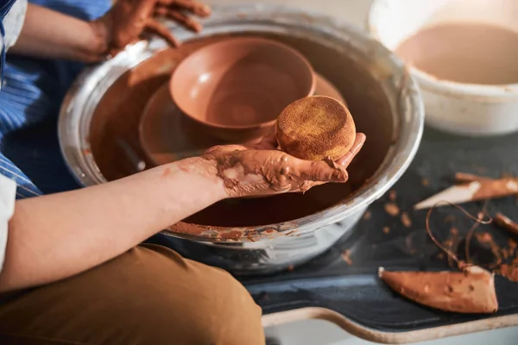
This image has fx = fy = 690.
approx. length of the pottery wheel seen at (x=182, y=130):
0.239 meters.
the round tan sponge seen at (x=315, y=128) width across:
0.077 meters.
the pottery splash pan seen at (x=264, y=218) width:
0.418 meters.
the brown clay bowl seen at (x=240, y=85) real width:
0.171 meters.
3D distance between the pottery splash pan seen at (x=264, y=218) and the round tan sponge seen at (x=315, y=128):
0.130 meters.
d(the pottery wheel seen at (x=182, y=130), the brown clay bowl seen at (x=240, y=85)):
0.097 meters.
